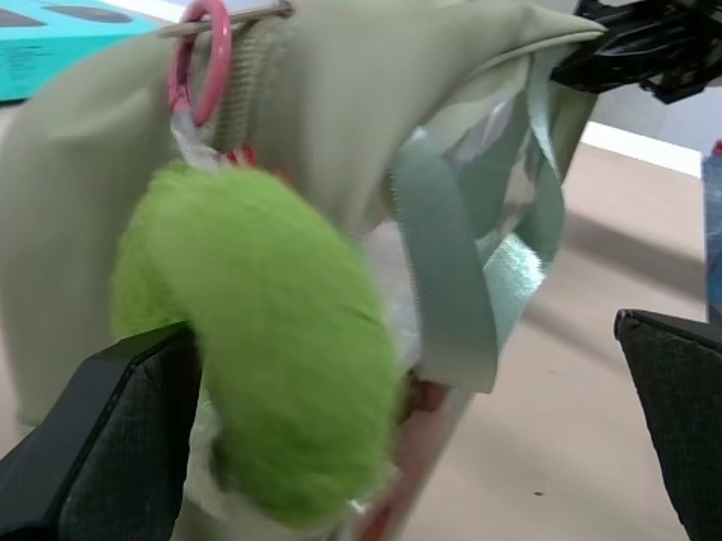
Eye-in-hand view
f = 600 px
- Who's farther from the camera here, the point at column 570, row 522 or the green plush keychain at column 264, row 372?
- The point at column 570, row 522.
